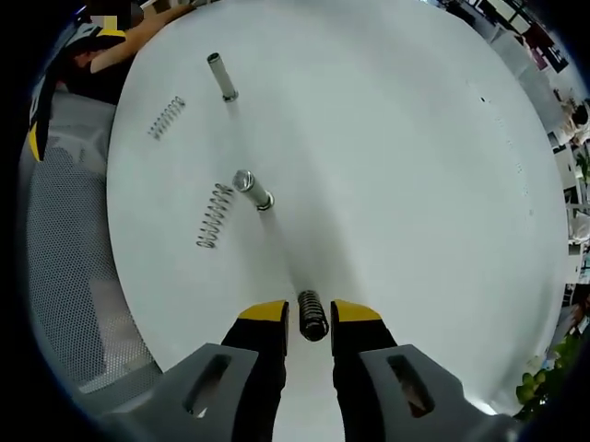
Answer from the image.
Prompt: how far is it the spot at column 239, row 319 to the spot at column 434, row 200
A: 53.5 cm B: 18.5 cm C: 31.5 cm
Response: B

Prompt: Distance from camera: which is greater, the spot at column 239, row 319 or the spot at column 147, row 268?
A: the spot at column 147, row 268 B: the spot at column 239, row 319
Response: A

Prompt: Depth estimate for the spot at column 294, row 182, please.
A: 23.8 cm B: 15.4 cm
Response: B

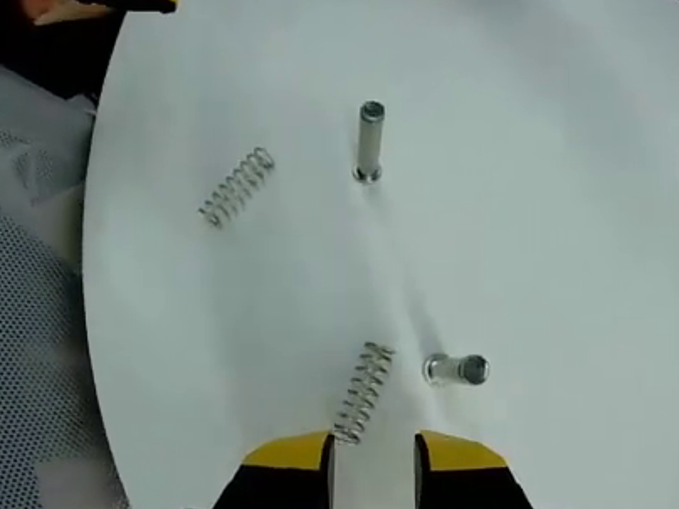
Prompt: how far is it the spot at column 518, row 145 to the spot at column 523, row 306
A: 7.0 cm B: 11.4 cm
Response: B

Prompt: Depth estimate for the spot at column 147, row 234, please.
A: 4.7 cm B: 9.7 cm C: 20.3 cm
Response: C

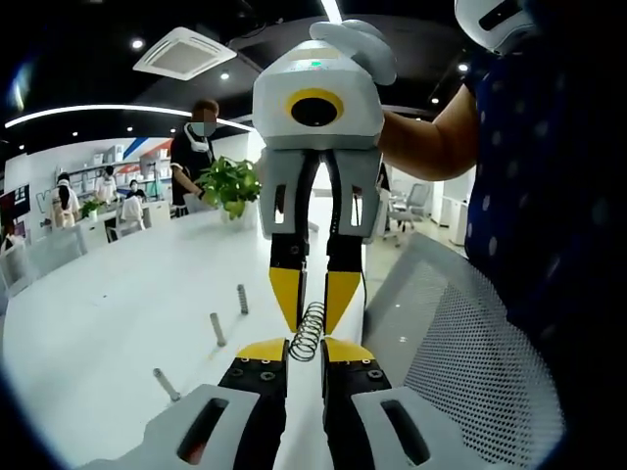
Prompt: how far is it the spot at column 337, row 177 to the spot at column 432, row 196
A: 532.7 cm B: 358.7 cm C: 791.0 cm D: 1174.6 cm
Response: A

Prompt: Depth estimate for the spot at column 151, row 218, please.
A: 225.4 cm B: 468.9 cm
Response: A

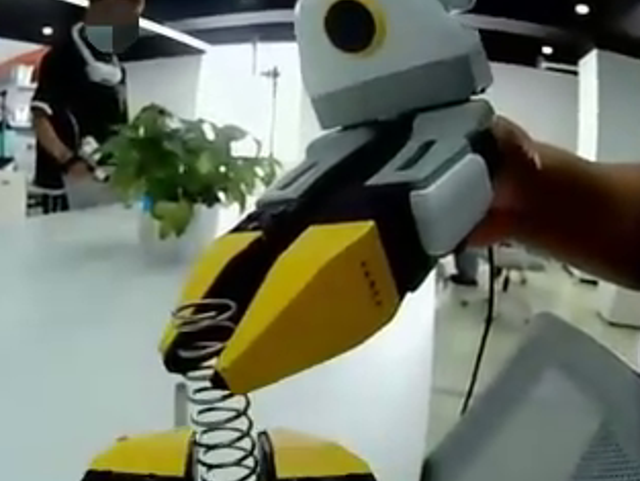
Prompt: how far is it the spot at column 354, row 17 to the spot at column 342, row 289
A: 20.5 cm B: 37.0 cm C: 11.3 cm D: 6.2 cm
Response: C

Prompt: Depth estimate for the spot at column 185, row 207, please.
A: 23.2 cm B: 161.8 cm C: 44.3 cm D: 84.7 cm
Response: D

